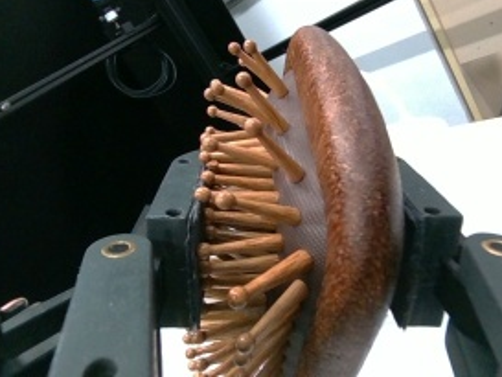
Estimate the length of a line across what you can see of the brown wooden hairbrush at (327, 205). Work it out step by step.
Physical size ≈ 4.2 cm
Edges: (197, 197), (401, 210)
Apparent size = sqrt((401 - 197)^2 + (210 - 197)^2) = 204 px
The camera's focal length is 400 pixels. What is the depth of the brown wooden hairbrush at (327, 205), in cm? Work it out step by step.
Depth = focal length * physical size / apparent size = 400 * 4.2 / 204 = 8.2 cm
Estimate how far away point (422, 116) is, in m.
1.52
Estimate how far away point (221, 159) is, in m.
0.11
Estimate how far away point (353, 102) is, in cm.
7.5
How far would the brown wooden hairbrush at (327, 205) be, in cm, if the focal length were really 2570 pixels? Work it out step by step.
Depth = focal length * physical size / apparent size = 2570 * 4.2 / 204 = 52.9 cm
